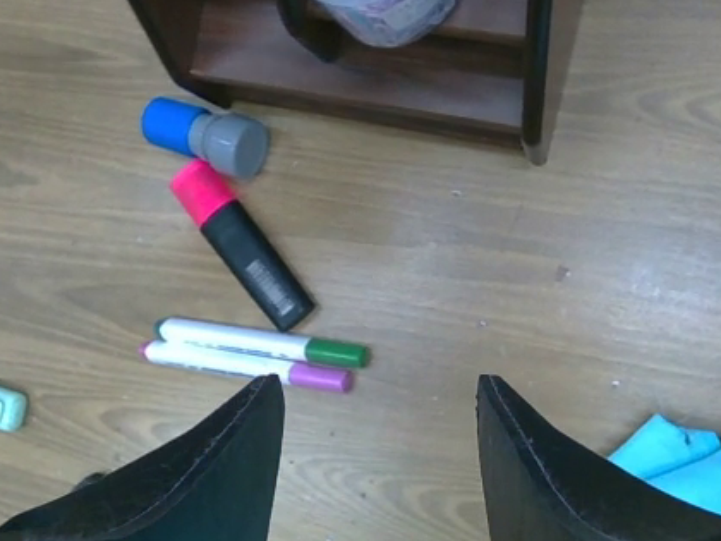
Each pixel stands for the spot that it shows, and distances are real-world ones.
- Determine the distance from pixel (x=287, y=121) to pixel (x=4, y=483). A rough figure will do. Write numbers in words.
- Twenty-eight centimetres.
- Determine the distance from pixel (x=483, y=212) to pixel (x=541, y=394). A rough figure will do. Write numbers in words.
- Ten centimetres.
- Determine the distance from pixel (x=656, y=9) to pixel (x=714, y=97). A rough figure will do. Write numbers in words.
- Five centimetres.
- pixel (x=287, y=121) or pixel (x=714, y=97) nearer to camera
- Pixel (x=714, y=97).
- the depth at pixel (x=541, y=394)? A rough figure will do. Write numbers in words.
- Thirty-three centimetres.
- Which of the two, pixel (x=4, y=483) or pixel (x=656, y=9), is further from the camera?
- Pixel (x=4, y=483).
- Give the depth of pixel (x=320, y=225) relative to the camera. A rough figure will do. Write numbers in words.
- Thirty-seven centimetres.
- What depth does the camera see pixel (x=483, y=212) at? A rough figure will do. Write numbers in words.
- Thirty-four centimetres.
